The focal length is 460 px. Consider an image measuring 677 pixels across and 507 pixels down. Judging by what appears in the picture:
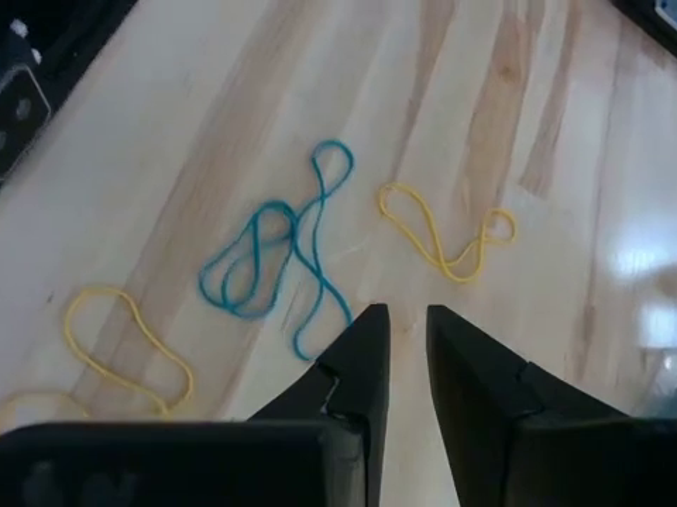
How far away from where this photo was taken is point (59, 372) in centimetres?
22.0

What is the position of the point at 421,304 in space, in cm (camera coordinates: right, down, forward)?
(5.4, 3.3, 29.8)

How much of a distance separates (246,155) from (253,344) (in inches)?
4.35

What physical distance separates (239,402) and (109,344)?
0.069 m

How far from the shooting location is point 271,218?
0.274 metres

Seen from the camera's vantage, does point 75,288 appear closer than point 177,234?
Yes

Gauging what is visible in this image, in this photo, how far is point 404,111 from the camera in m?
0.330

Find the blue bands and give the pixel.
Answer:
(278,254)

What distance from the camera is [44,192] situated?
0.771 ft

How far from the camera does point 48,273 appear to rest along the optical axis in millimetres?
228

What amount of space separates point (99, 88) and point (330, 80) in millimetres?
139

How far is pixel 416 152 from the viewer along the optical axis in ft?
1.067

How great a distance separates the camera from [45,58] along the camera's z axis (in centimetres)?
24.8

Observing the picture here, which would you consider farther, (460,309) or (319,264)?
(460,309)

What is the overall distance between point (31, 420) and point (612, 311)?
1.285 feet

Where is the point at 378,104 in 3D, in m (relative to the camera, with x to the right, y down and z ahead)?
(0.029, -0.105, 0.322)

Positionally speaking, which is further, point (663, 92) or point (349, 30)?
point (663, 92)

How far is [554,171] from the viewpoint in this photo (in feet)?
1.230
